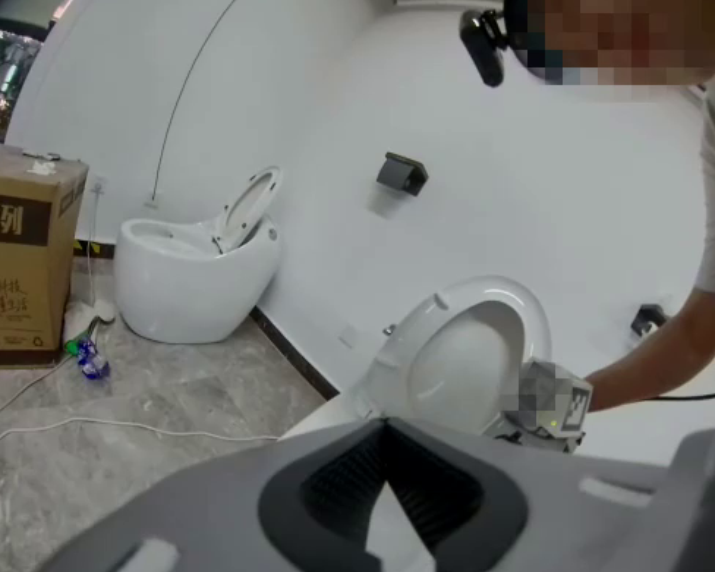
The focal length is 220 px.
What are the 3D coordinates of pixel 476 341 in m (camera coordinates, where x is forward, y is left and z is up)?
(0.453, -0.273, -0.122)

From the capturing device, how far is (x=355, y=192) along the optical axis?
103.6 cm

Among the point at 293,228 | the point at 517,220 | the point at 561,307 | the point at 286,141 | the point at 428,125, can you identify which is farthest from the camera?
the point at 286,141

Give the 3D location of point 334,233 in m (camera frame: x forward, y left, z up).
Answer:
(1.064, 0.110, 0.251)

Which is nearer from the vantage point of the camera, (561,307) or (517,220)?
(561,307)

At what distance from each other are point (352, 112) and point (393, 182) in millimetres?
672

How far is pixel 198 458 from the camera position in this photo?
1.553 ft

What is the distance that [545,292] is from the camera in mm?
611

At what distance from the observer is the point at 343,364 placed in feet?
3.16

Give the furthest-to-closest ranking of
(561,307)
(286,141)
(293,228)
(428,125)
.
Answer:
(286,141)
(293,228)
(428,125)
(561,307)

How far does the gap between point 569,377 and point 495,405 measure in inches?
11.00

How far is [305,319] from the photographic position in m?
1.10

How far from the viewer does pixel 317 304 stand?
1070 millimetres

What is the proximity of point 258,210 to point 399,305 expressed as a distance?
66.6cm

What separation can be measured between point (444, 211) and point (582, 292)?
58.9cm

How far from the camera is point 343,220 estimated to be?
1.05 metres

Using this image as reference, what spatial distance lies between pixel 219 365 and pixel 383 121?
1.40m

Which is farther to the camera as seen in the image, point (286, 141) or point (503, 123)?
point (286, 141)

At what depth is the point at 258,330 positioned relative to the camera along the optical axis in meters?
1.26

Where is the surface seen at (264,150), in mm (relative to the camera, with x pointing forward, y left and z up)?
(1453, 674, 982)

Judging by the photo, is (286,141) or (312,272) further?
(286,141)

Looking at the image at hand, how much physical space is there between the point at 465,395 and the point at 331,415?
0.30 m

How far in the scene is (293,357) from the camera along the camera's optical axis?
43.80 inches
